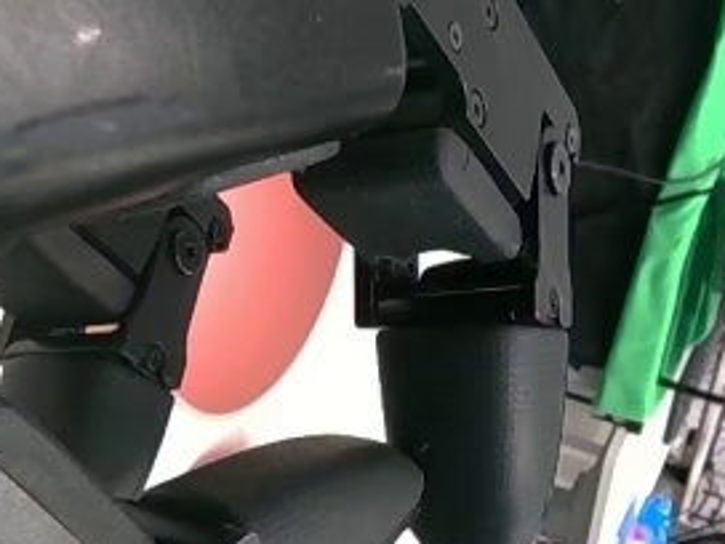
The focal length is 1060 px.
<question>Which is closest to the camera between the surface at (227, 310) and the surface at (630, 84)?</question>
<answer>The surface at (227, 310).</answer>
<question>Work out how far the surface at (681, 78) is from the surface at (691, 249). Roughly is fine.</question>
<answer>8in.</answer>
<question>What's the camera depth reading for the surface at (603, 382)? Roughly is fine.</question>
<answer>44in.</answer>
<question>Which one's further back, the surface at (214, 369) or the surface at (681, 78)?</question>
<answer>The surface at (681, 78).</answer>
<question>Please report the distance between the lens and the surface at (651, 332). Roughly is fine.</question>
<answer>42in.</answer>
